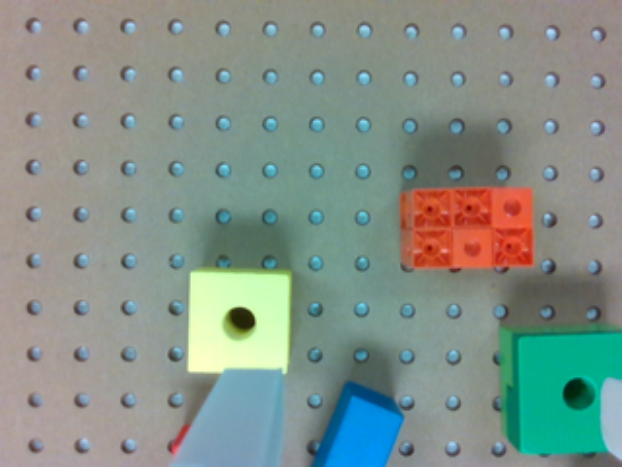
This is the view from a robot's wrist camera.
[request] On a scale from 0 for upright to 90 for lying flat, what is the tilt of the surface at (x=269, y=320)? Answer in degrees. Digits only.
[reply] 89
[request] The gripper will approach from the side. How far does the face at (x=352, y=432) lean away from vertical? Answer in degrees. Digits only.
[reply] 88
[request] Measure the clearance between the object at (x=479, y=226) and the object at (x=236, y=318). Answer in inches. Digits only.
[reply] 2.3
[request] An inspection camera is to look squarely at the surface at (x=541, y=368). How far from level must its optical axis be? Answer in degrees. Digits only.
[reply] 89
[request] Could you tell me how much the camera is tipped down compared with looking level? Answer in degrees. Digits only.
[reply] 89
